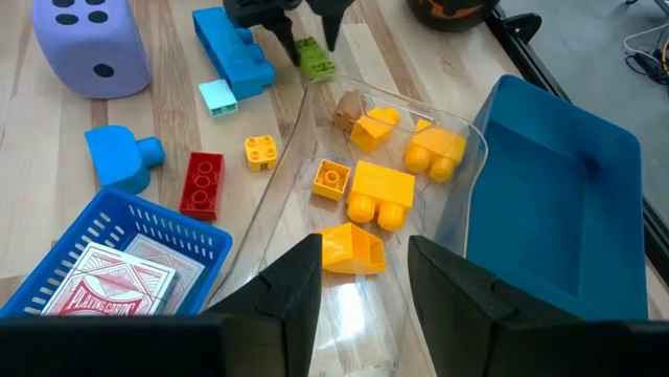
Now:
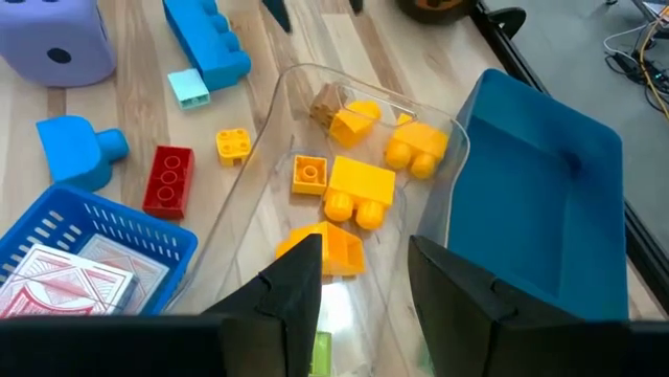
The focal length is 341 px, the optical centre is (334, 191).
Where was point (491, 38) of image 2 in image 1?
[507, 43]
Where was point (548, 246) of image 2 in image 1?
[566, 248]
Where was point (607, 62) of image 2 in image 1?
[628, 62]
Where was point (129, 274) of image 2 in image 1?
[172, 270]
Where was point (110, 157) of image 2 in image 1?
[149, 163]
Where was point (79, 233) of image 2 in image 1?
[123, 233]
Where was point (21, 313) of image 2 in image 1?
[80, 304]
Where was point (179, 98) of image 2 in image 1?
[209, 107]
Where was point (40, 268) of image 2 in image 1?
[95, 264]
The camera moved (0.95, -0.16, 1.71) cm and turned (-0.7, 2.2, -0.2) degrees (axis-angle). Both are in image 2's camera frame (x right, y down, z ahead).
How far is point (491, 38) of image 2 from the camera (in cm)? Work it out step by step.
Same point in image 1: (507, 43)
Lens distortion: small
Corrected for the turn = (507, 43) rotated by (0.7, -2.2, 0.2) degrees = (492, 41)
Shift in y = 41 - 38 = 3 px, too small to triangulate
Estimated depth ≈ 55.9 cm
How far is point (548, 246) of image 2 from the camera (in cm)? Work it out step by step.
Same point in image 1: (566, 248)
Lens distortion: small
Corrected for the turn = (566, 248) rotated by (0.7, -2.2, 0.2) degrees = (547, 243)
Shift in y = 243 - 246 = -3 px, too small to triangulate
Estimated depth ≈ 39.4 cm
